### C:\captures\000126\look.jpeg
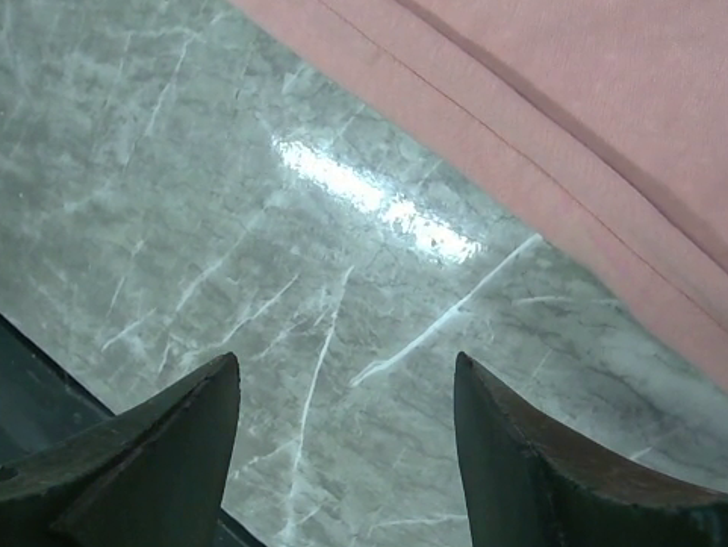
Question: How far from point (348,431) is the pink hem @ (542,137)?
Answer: About 13.7 centimeters.

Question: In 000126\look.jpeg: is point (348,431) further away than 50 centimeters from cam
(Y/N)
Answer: N.

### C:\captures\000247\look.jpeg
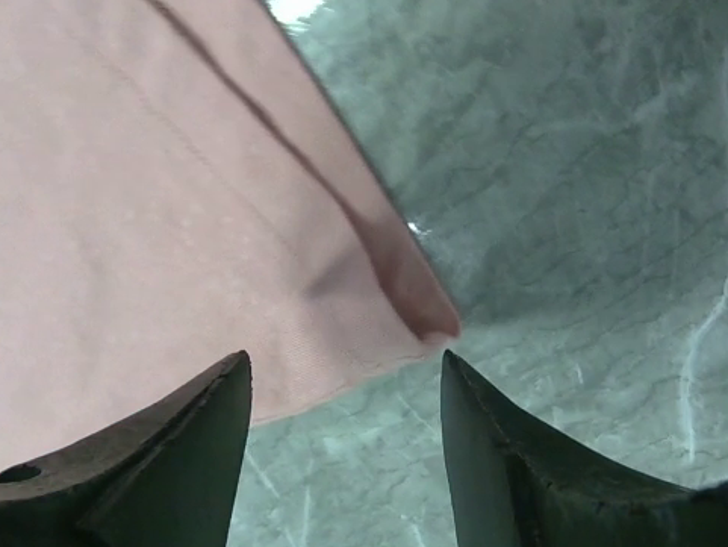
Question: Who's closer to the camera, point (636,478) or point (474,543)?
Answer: Point (636,478).

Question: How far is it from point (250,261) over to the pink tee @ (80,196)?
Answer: About 5.2 centimeters.

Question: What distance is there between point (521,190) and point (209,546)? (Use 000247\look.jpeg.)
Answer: About 10.0 centimeters.

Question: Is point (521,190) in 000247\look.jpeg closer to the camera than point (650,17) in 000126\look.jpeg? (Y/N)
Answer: Y.

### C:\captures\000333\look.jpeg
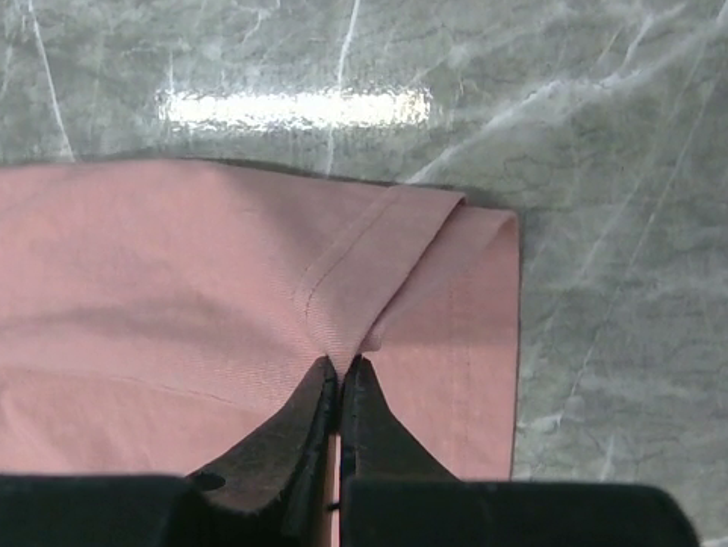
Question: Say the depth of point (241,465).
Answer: About 8.0 centimeters.

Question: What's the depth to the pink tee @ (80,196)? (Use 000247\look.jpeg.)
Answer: About 16.8 centimeters.

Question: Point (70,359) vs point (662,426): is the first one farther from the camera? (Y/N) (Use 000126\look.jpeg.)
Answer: Y.

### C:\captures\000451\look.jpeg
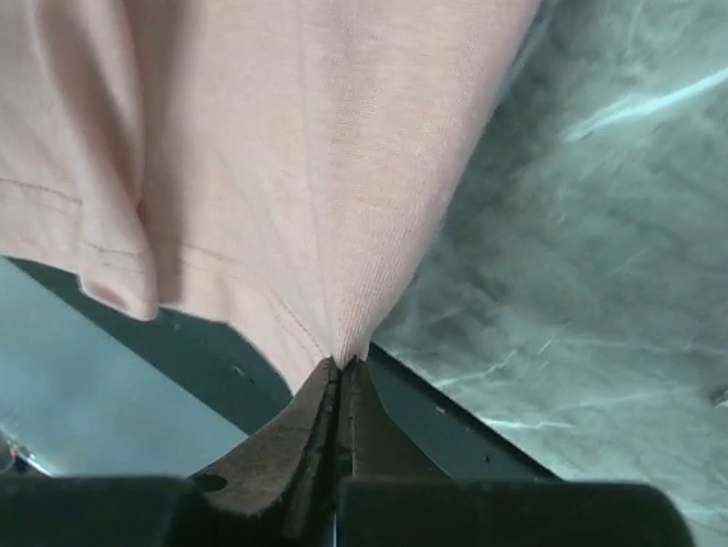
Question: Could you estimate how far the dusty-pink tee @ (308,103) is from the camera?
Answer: About 14.3 centimeters.

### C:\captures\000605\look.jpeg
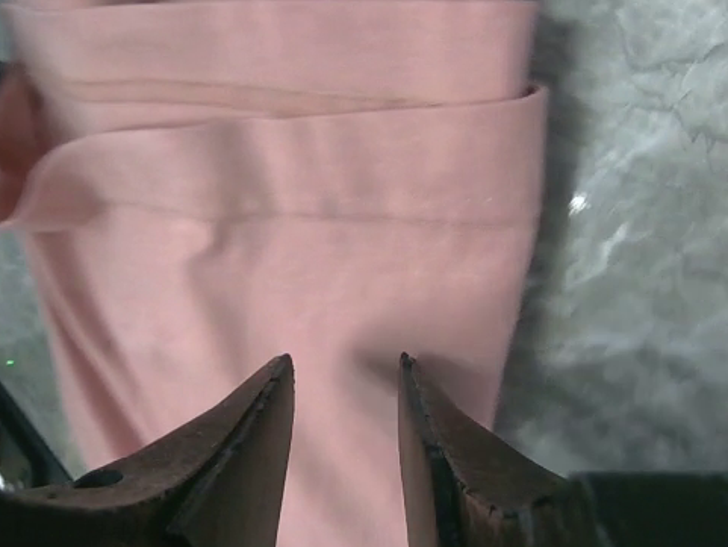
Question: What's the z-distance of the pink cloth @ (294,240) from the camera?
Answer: About 16.5 centimeters.

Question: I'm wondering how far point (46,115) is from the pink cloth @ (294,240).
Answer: About 11.7 centimeters.

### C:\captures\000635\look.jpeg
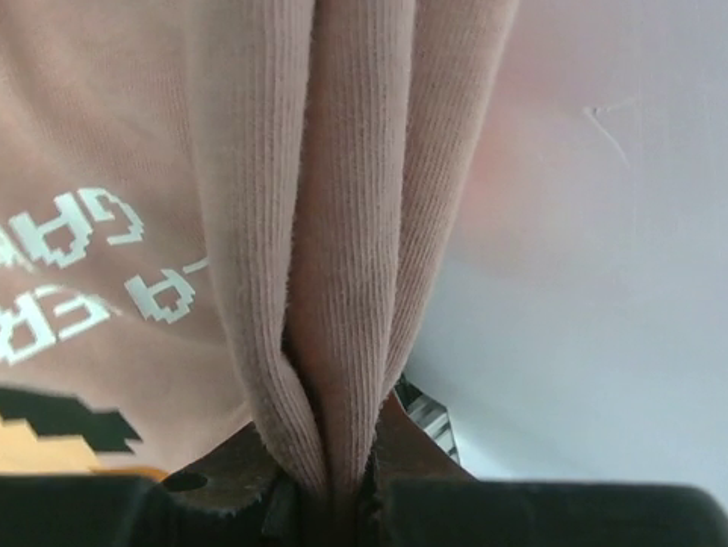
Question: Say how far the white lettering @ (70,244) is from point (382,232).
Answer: About 14.4 centimeters.

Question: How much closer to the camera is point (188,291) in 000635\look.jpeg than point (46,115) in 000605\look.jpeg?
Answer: 3.6 centimeters.

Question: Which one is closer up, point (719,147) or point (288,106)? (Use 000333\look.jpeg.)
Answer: Point (719,147).

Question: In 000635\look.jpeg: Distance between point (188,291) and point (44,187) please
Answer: About 5.5 centimeters.

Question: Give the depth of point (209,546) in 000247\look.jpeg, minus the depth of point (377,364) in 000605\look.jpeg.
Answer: -5.3 centimeters.

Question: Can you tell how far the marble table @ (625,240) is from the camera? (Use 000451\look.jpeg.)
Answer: About 13.7 centimeters.

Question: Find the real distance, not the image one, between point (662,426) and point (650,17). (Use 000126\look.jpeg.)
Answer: About 12.3 centimeters.

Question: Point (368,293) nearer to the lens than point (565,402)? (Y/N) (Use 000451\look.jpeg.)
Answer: Y.

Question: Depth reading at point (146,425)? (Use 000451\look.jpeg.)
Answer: About 36.7 centimeters.

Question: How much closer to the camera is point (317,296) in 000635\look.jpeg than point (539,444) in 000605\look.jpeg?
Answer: 7.6 centimeters.

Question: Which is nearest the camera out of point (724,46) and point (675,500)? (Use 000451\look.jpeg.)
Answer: Point (724,46).

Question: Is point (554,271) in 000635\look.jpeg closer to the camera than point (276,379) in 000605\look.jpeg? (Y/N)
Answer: N.

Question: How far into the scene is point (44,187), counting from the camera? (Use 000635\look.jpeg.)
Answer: About 18.2 centimeters.

